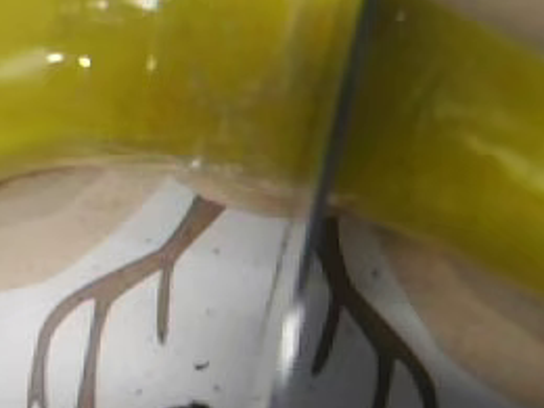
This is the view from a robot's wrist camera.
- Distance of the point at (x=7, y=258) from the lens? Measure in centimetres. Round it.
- 16 cm
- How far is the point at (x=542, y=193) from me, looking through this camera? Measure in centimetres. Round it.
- 14 cm
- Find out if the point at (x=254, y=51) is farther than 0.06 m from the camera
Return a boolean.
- true
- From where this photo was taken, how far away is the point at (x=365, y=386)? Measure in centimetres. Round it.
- 16 cm
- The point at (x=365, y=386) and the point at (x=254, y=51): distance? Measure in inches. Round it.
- 2 in
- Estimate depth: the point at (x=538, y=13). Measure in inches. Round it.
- 7 in
